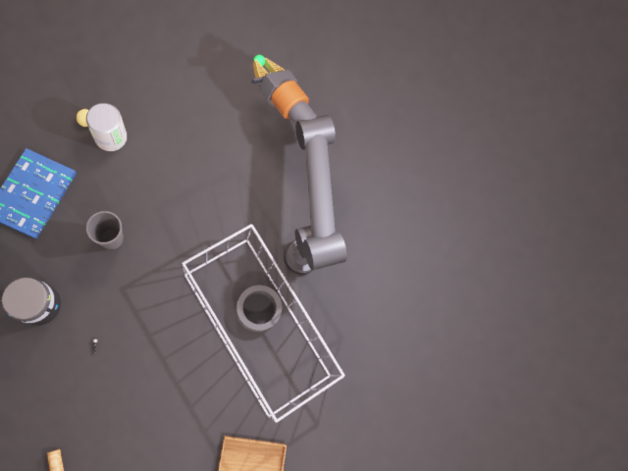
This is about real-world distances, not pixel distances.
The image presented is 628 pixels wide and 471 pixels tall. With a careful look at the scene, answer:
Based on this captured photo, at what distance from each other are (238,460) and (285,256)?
46.4 centimetres

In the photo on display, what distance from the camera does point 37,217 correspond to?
1287mm

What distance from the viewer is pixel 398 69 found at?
156.5cm

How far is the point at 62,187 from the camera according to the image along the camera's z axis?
51.64 inches

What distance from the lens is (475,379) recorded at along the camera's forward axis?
4.586ft

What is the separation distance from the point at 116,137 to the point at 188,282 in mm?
368

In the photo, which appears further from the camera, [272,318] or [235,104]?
[235,104]

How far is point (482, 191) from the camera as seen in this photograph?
59.94 inches

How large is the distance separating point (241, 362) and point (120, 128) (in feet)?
1.942

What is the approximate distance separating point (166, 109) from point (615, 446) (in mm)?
1391

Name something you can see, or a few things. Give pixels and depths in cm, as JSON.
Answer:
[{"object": "cup", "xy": [105, 230], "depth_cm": 131.3}, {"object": "book", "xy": [32, 192], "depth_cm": 129.7}, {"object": "jar", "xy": [30, 301], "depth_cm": 114.6}]

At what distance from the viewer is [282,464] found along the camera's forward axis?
4.099 feet

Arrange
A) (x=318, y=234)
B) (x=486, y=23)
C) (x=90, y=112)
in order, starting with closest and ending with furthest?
1. (x=318, y=234)
2. (x=90, y=112)
3. (x=486, y=23)

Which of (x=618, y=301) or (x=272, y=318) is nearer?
(x=272, y=318)

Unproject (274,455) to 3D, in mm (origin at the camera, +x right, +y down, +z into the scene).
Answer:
(-88, 487, 1270)

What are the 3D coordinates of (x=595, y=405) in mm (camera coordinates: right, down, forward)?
(705, 427, 1438)

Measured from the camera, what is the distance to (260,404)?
1.288 metres

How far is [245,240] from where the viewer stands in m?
1.368
